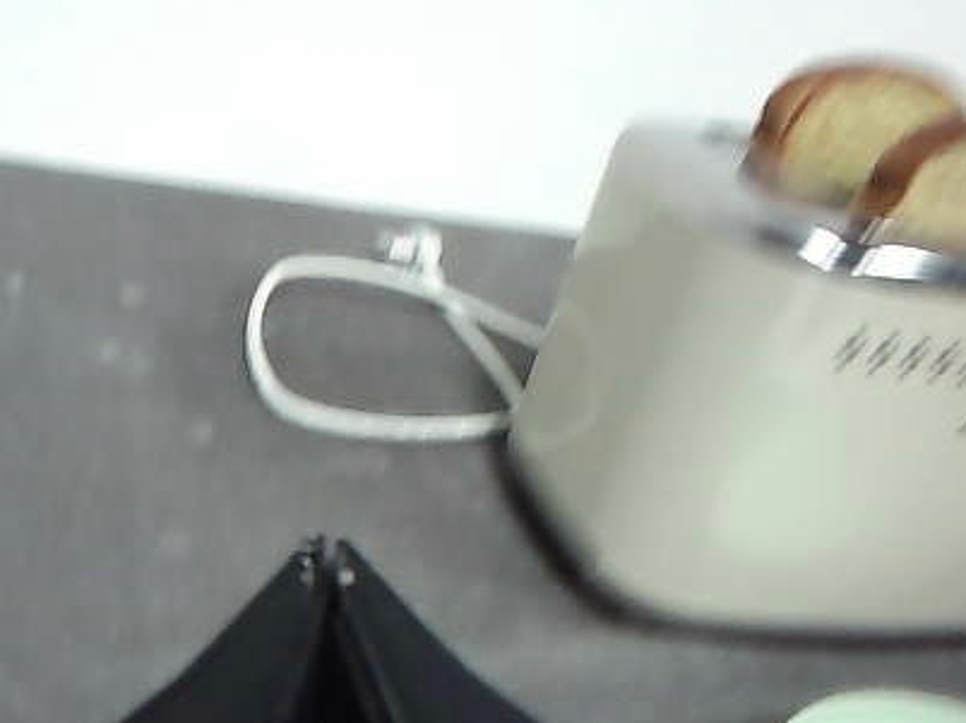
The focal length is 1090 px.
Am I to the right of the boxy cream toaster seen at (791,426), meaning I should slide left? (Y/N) N
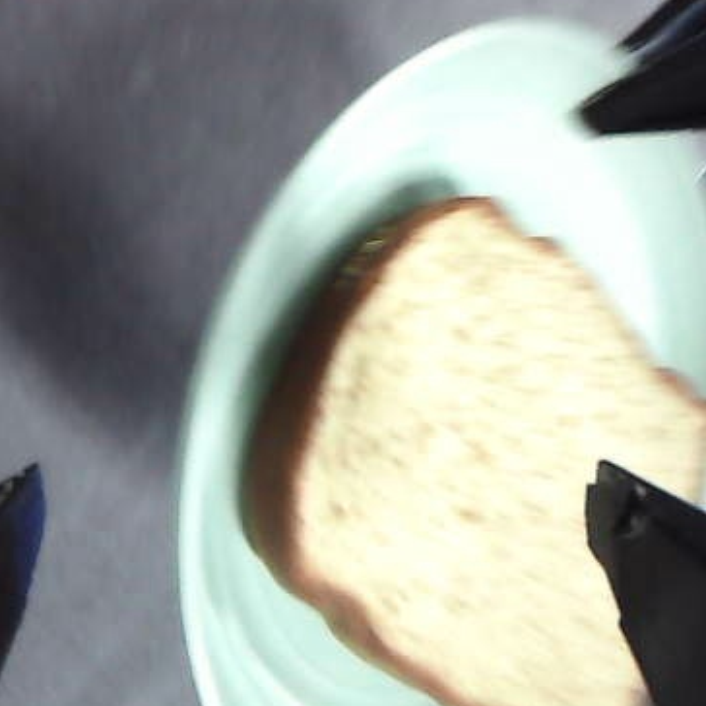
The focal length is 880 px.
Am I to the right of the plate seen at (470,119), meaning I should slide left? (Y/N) N
